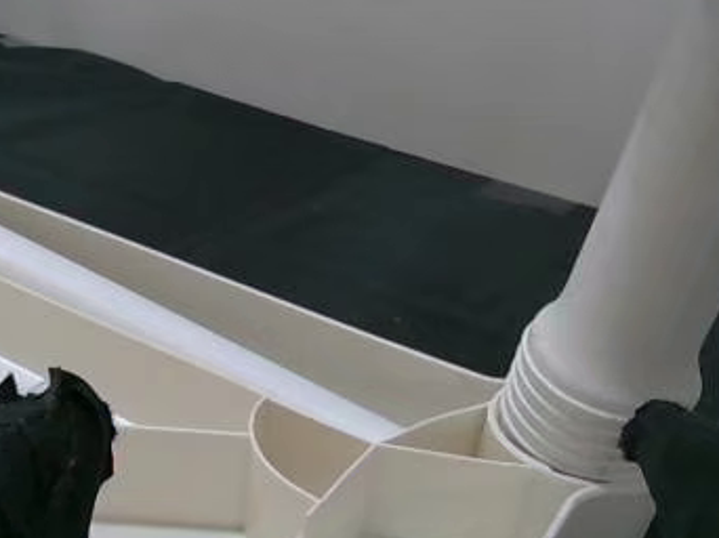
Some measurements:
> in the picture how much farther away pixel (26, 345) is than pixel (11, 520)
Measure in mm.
250 mm
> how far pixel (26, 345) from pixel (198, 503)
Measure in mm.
110 mm
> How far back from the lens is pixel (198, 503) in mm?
257 mm
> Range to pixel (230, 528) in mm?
258 mm
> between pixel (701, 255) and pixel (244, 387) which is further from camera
pixel (244, 387)
